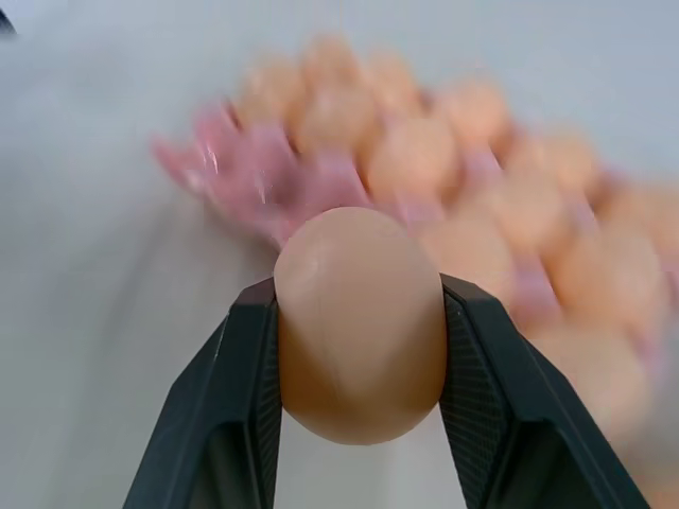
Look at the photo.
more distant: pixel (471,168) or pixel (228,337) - pixel (471,168)
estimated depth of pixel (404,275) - 8 cm
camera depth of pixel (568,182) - 18 cm
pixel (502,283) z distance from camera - 15 cm
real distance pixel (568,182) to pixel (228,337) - 17 cm
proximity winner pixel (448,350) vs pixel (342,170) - pixel (448,350)
